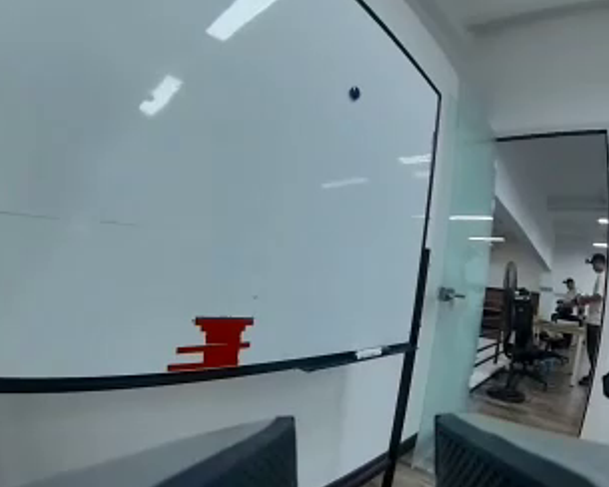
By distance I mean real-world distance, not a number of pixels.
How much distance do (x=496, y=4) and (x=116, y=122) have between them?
2.994 m

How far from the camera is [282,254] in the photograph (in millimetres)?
562

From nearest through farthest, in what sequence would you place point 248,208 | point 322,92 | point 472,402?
point 248,208
point 322,92
point 472,402

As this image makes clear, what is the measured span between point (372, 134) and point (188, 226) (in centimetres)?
49.4

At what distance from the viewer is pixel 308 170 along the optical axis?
0.596 metres

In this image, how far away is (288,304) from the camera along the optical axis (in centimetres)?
57.1

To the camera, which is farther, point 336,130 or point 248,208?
point 336,130

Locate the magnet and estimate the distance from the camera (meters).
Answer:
(354, 94), 0.676 meters

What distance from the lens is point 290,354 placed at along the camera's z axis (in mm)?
573

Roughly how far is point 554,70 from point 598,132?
0.676m

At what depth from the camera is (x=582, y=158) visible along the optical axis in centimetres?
194.8

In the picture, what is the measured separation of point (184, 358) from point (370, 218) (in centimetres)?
50.5

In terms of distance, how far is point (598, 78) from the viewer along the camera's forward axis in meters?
1.539

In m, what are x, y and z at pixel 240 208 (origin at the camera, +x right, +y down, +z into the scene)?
(-0.105, -0.058, 0.508)

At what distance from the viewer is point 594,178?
200.2 centimetres

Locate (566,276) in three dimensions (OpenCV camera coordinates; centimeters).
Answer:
(316.7, 34.3, 282.4)

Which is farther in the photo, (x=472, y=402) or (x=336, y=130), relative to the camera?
(x=472, y=402)

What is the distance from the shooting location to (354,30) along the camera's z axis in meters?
0.667
